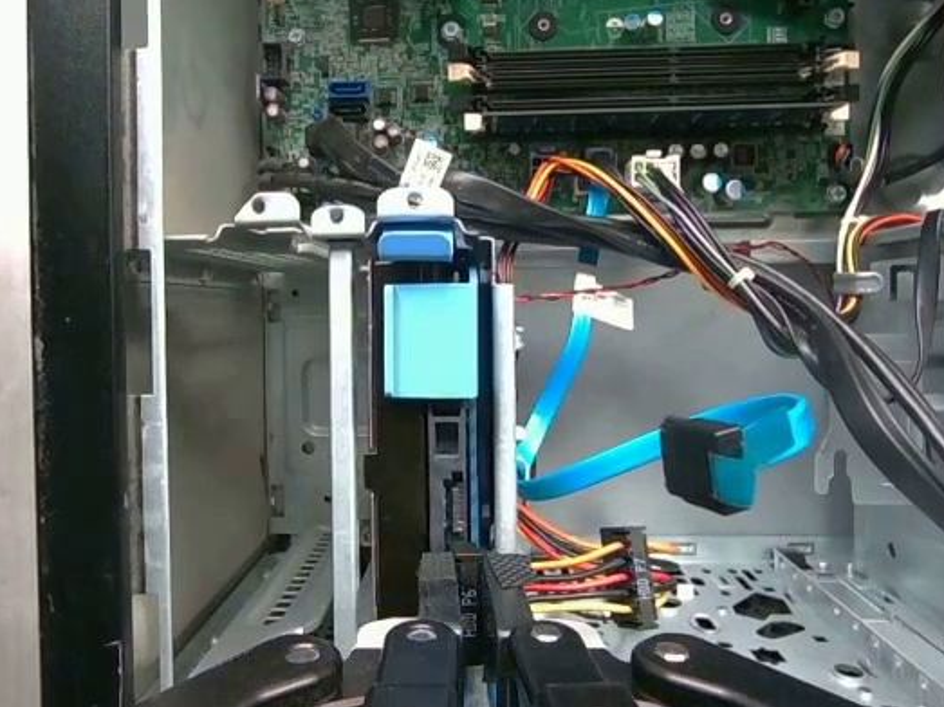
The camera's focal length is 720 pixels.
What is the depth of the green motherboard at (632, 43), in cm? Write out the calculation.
Real span ≈ 24.0 cm
Opposite edges: (264, 43), (849, 43)
Span in pixels = 849 − 264 = 585 px
Distance from the camera = focal length × real span / span in pixels = 720 × 24.0 / 585 = 29.5 cm
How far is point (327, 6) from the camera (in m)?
0.305
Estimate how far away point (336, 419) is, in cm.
16.8
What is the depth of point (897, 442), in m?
0.190
